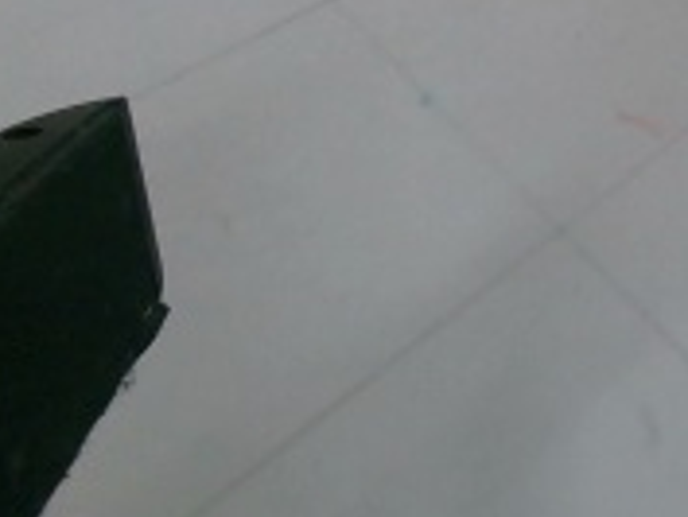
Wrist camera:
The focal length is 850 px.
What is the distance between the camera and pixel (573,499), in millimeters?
Depth: 172 millimeters.
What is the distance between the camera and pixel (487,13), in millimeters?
Depth: 232 millimeters.
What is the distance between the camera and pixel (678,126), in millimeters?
Depth: 214 millimeters.
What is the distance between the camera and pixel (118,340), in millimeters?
Depth: 87 millimeters.
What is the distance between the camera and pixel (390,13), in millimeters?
Depth: 232 millimeters.
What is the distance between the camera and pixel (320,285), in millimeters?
Depth: 195 millimeters.
